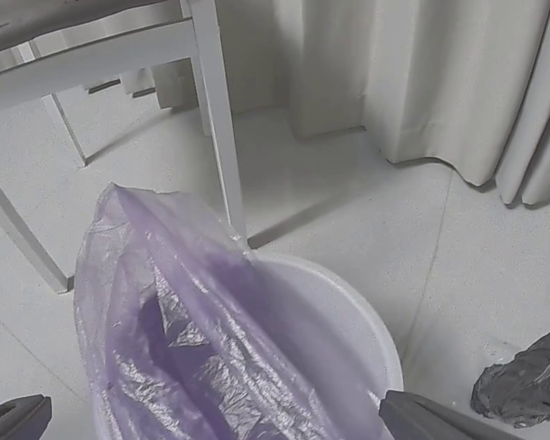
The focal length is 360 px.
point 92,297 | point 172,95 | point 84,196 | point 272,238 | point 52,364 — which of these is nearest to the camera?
point 92,297

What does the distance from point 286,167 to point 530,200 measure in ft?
1.608

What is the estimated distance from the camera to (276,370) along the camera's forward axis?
0.680 ft

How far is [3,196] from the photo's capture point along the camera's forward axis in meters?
0.412

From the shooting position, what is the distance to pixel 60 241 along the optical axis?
63.6cm

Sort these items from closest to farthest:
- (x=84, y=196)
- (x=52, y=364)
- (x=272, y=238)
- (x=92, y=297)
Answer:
(x=92, y=297), (x=52, y=364), (x=272, y=238), (x=84, y=196)

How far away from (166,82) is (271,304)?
2.355 feet

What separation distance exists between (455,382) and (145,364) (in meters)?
0.428

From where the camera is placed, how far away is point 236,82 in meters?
0.814

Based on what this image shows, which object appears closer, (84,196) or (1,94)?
(1,94)

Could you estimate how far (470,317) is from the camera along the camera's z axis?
515 mm

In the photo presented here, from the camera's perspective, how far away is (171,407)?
201mm

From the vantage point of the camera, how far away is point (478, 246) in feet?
1.976

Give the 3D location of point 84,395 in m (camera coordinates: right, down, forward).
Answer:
(-0.267, 0.256, 0.436)

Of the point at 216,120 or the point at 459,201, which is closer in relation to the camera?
the point at 216,120

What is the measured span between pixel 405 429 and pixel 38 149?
1.071m

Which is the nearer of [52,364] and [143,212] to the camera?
[143,212]

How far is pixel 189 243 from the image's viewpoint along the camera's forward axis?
0.940 ft

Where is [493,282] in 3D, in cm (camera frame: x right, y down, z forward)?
(36.2, 10.0, 55.2)

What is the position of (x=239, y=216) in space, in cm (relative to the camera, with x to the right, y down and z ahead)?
(-5.4, -0.5, 54.7)

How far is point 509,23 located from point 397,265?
1.374 feet

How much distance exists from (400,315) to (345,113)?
46.1 centimetres

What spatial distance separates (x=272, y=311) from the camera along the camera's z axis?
318 millimetres
